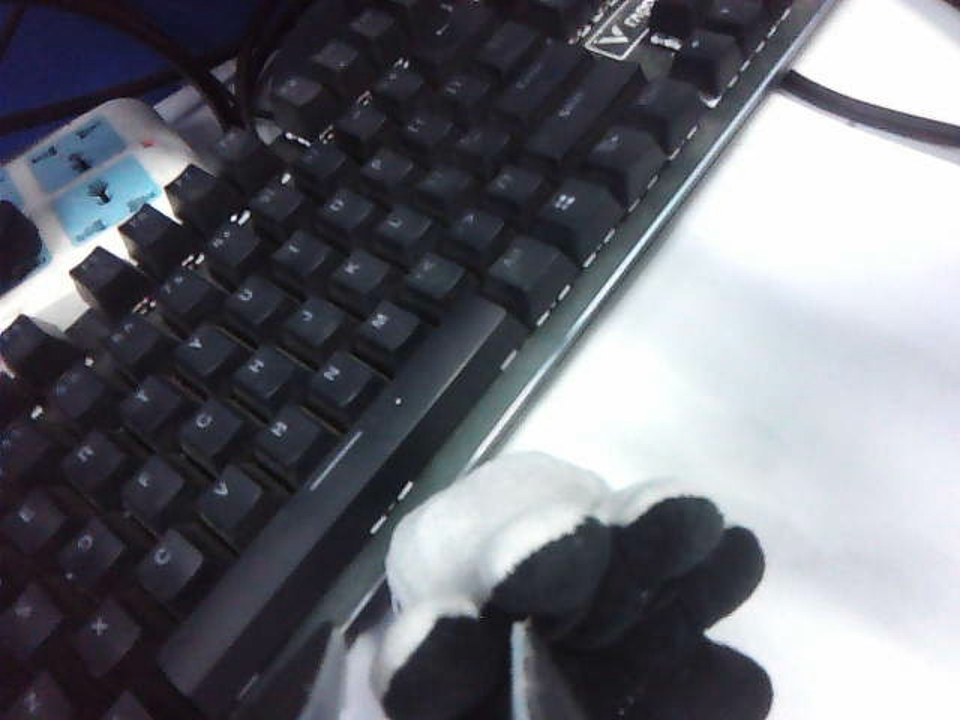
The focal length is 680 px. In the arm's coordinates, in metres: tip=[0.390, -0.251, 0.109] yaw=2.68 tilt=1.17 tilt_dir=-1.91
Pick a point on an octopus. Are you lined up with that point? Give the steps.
Octopus: pixel (570, 602)
Going straight down, the gripper lands at: (459, 664)
Error right in the picture ≈ 0.017 m
Error up in the picture ≈ 0.011 m
Picture right, in the arm's axes = (cos(yaw), sin(yaw)) = (cos(2.68), sin(2.68)) = (-0.895, 0.445)
Picture up, in the arm's axes = (-sin(yaw), cos(yaw)) = (-0.445, -0.895)
Move = error right * picture right + error up * picture up = 0.017 * (-0.895, 0.445) + 0.011 * (-0.445, -0.895) = (-0.020, -0.002) m
Target = tip + move = (0.390, -0.251) + (-0.020, -0.002) = (0.370, -0.253) m
Length of the move = sqrt((-0.020)^2 + (-0.002)^2) = 0.02010 m
Lined up (within 0.02 m)? 0.02010 >= 0.02, so no
